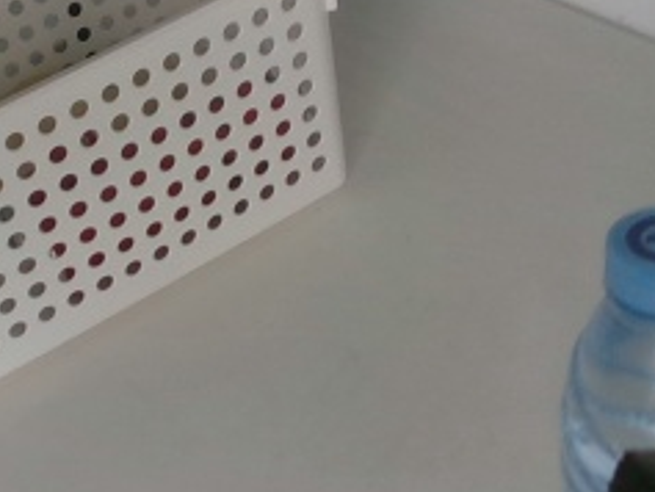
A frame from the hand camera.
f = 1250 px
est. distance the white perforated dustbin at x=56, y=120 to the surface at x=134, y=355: 5.2 inches.
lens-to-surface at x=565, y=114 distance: 26.9 inches.
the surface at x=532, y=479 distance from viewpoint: 19.7 inches.
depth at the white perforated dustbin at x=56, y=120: 19.8 inches.
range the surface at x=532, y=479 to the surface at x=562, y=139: 8.8 inches.
